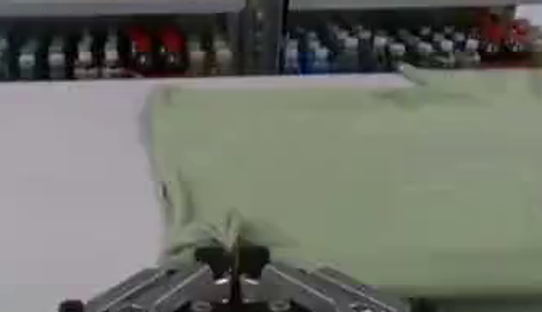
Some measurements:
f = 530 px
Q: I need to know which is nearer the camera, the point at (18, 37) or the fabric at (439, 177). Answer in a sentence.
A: From the camera's viewpoint, the closer of the point at (18, 37) and the fabric at (439, 177) is the fabric at (439, 177).
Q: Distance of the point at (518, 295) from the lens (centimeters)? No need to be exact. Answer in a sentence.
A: Along the camera's viewing axis, the point at (518, 295) is 37 centimetres out.
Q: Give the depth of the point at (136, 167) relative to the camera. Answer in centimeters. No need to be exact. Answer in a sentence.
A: Relative to the camera, the point at (136, 167) sits at a depth of 46 centimetres.
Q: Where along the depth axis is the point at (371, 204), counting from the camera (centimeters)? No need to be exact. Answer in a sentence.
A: From where the picture was taken, the point at (371, 204) is about 45 centimetres away.
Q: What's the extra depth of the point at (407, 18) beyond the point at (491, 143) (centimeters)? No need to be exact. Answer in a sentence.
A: In this image, the point at (407, 18) is behind the point at (491, 143) by roughly 113 centimetres.
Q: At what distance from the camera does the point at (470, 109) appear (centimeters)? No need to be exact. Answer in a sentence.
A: Measured from the camera, the point at (470, 109) is 64 centimetres away.
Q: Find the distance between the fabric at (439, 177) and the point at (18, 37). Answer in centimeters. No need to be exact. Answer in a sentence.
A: The fabric at (439, 177) and the point at (18, 37) sit about 126 centimetres from each other.
